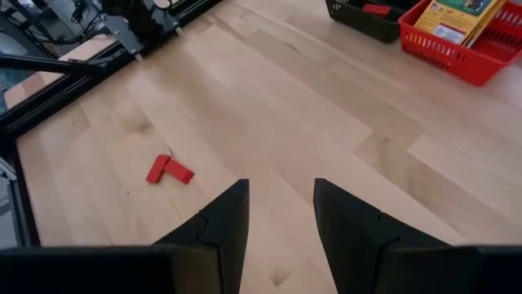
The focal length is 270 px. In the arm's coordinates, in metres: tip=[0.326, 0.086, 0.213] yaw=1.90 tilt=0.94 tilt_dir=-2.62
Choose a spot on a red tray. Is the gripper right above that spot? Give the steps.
Red tray: pixel (474, 64)
Where the gripper would land: (318, 265)
Offset right in the picture: about 0.232 m
Offset up in the picture: about 0.237 m
Picture right, in the arm's axes = (cos(yaw), sin(yaw)) = (cos(1.90), sin(1.90)) = (-0.323, 0.946)
Picture up, in the arm's axes = (-sin(yaw), cos(yaw)) = (-0.946, -0.323)
Move = offset right * picture right + offset up * picture up = 0.232 * (-0.323, 0.946) + 0.237 * (-0.946, -0.323) = (-0.299, 0.143) m
Target = tip + move = (0.326, 0.086) + (-0.299, 0.143) = (0.027, 0.229) m
Length of the move = sqrt((-0.299)^2 + 0.143^2) = 0.331 m
Lined up (within 0.02 m)? 0.331 >= 0.02, so no
